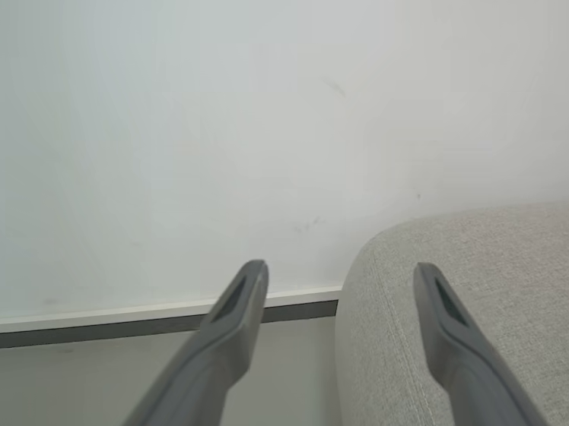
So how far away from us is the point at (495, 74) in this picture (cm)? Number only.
53.0
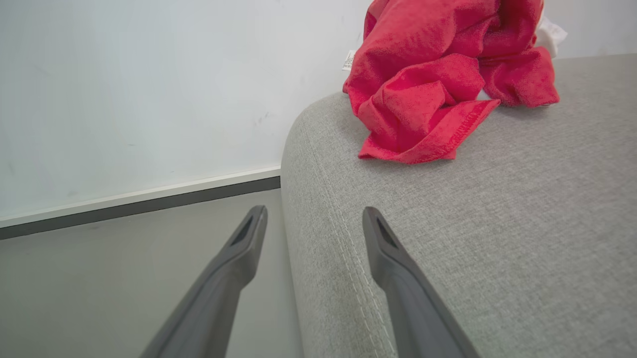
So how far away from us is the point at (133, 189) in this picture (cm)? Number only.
59.7
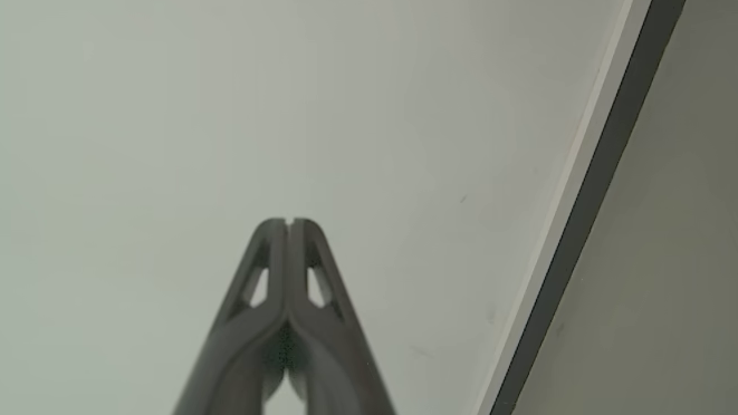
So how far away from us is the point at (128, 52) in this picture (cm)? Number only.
57.6
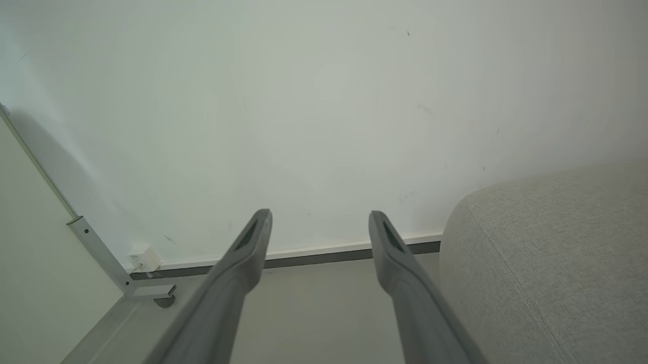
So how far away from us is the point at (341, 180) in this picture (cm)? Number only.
69.0
